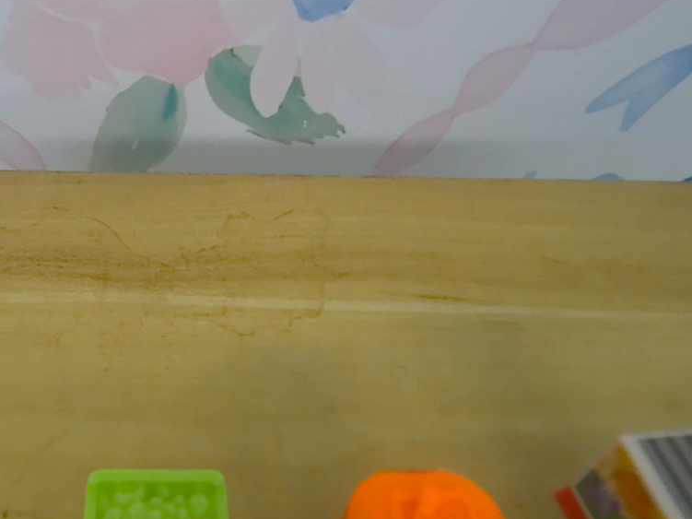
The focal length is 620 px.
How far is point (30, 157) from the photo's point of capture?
33.7 centimetres

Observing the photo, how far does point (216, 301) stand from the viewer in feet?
0.558

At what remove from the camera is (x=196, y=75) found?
332mm

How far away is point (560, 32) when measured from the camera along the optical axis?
1.214ft

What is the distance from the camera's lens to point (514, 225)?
21.2 cm

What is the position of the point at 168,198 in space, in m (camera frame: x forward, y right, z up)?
(0.194, -0.057, 0.018)

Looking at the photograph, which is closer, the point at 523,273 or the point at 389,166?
the point at 523,273

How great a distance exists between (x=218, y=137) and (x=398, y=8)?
0.361 ft

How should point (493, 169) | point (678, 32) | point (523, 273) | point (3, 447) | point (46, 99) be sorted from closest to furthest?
1. point (3, 447)
2. point (523, 273)
3. point (46, 99)
4. point (678, 32)
5. point (493, 169)

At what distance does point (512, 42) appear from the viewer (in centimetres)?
36.8

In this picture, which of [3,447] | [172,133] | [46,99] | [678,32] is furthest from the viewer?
[678,32]

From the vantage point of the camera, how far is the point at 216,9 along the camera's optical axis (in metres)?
0.312

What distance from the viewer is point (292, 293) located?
0.178 m

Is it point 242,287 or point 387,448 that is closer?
point 387,448

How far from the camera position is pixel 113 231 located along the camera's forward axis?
18.1cm

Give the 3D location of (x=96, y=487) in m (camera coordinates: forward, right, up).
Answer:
(0.101, -0.043, -0.038)

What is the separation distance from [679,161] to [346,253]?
1.055 feet

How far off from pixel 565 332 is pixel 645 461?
0.069 meters

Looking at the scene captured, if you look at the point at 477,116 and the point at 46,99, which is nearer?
the point at 46,99

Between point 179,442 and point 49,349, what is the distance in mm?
43

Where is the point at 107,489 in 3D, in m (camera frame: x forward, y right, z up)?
(0.102, -0.042, -0.038)

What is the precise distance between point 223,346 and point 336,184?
0.237ft

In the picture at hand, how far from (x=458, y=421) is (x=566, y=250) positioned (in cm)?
7.0
